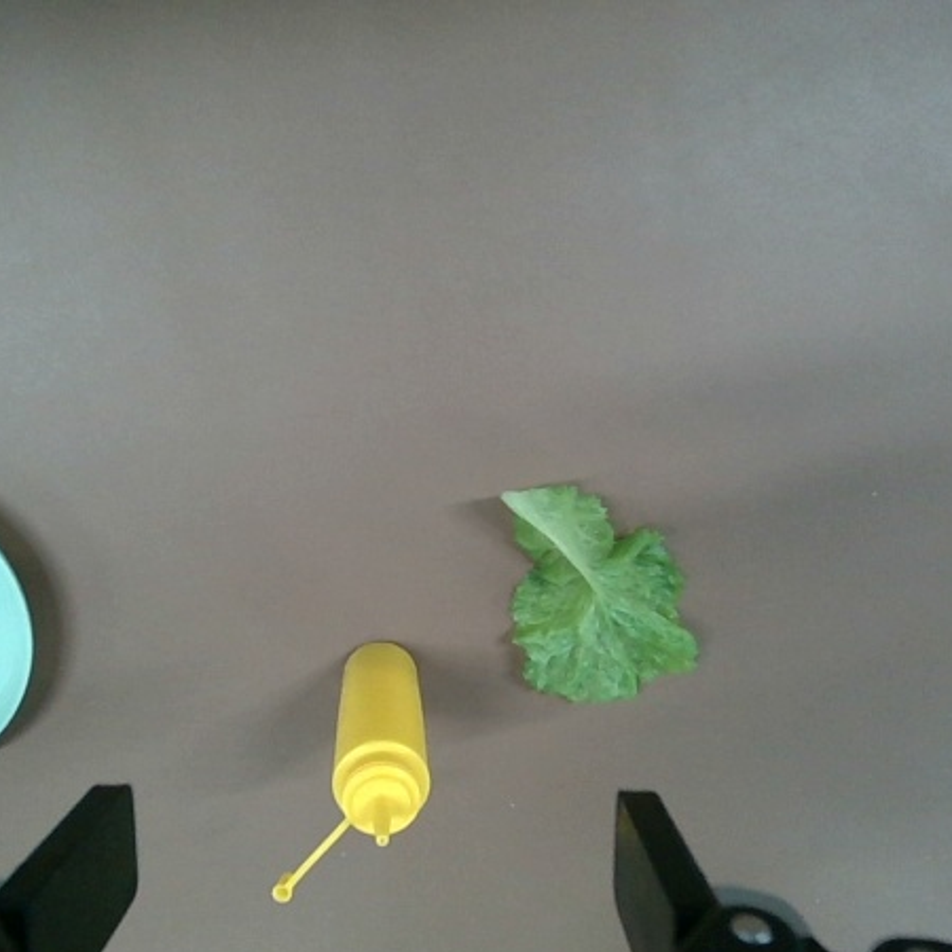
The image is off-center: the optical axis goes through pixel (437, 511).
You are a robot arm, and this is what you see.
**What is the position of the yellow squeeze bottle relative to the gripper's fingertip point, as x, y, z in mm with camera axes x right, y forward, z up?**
(-15, 223, -66)

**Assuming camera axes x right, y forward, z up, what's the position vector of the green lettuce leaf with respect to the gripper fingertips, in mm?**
(109, 349, -1)

